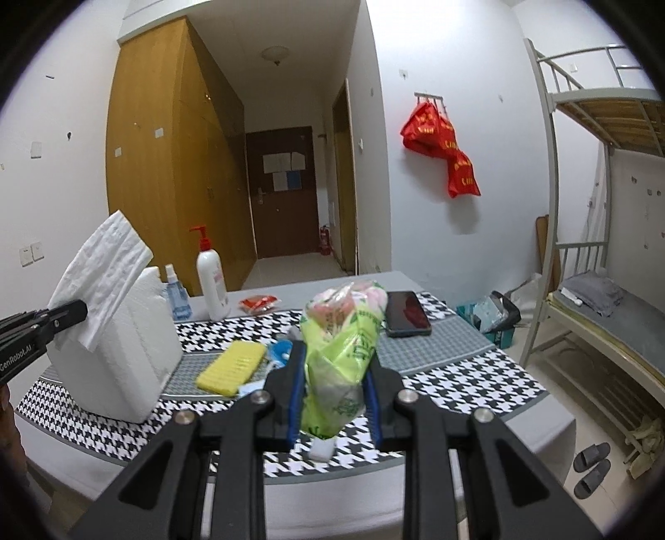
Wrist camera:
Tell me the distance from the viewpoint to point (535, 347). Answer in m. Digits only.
1.154
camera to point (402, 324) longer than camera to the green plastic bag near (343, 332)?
Yes.
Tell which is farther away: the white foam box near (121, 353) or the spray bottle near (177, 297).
spray bottle
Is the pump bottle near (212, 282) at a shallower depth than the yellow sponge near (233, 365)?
No.
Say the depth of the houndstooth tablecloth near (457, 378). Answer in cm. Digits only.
29.3
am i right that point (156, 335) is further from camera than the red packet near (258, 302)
No.
